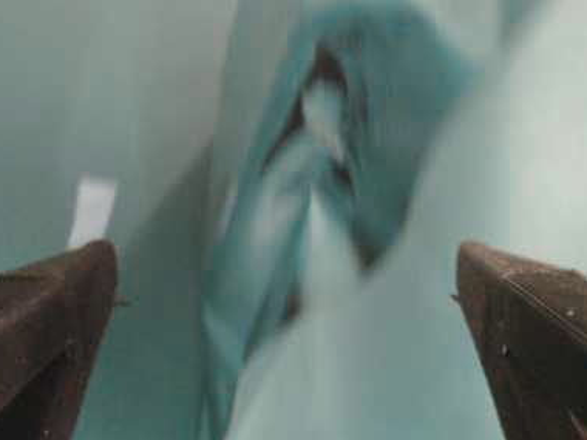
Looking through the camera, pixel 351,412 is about 7.1 inches away.
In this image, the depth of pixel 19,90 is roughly 7.9 inches.
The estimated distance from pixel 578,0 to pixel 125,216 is 4.7 inches.
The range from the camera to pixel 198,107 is 8.0 inches.
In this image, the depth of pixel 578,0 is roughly 9.0 inches.
